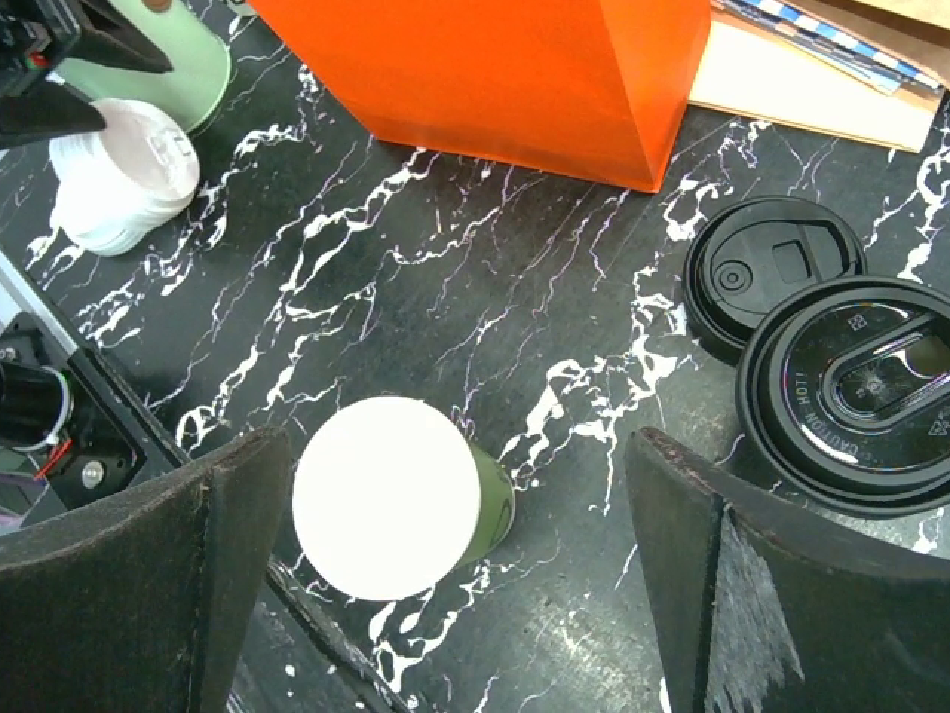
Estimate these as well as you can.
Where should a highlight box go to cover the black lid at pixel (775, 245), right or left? right
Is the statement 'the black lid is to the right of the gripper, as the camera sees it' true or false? true
